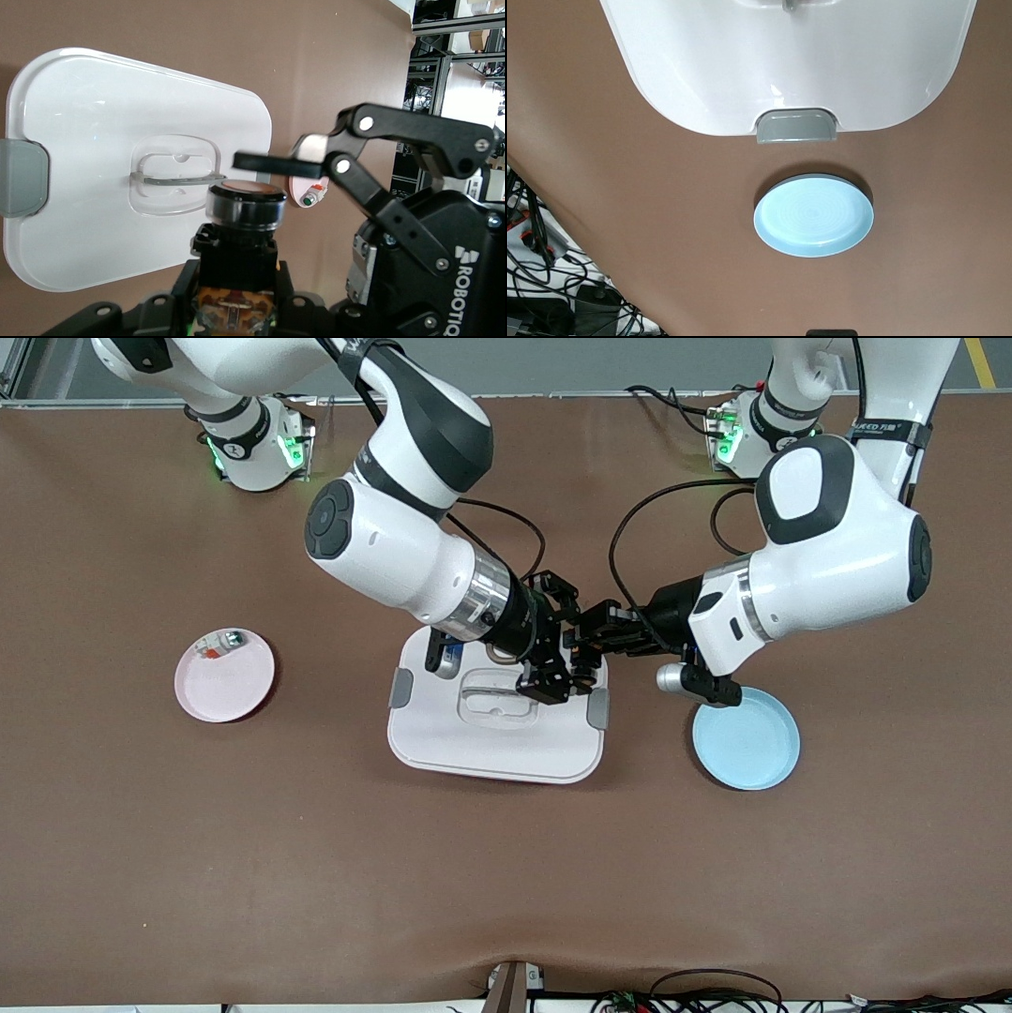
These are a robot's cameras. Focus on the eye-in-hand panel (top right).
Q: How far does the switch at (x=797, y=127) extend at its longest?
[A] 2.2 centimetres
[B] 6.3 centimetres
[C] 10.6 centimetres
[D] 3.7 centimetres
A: [B]
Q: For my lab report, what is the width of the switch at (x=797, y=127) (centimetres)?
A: 2.5 centimetres.
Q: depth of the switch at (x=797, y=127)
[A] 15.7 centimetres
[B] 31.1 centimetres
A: [B]
